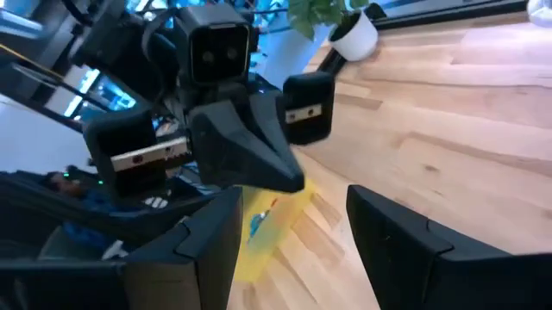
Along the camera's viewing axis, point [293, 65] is 3107 millimetres out.
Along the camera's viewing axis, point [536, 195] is 294 millimetres out.
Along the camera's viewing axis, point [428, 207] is 373 millimetres out.
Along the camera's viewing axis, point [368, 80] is 610 millimetres out.
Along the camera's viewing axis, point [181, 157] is 194 millimetres out.
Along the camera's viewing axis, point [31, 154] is 3545 millimetres out.
